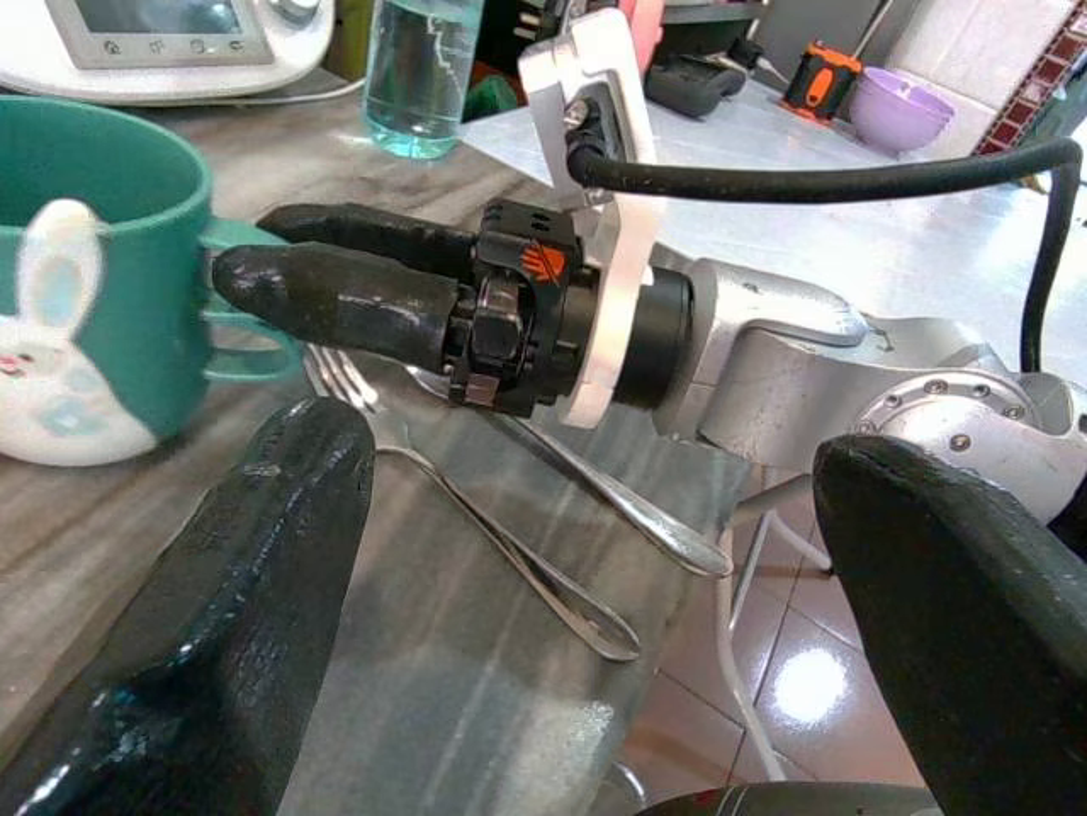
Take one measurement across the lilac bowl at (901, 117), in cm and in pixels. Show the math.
True span ≈ 11.9 cm
Edge pixels: (855, 95), (936, 135)
Span in the image = √((936 − 855)² + (135 − 95)²) = 90 px
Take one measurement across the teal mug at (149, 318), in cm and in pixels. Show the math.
True span ≈ 10.0 cm
Edge pixels: (149, 123), (149, 449)
Span in the image = 449 − 123 = 326 px
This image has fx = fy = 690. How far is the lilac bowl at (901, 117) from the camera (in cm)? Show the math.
Distance from the camera = focal length × true span ÷ span in the image = 690 × 11.9 ÷ 90 = 91.2 cm
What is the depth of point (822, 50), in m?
0.94
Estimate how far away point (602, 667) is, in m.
0.23
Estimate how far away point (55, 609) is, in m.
0.19
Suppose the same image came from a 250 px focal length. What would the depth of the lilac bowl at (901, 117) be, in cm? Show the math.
Distance from the camera = focal length × true span ÷ span in the image = 250 × 11.9 ÷ 90 = 33.1 cm
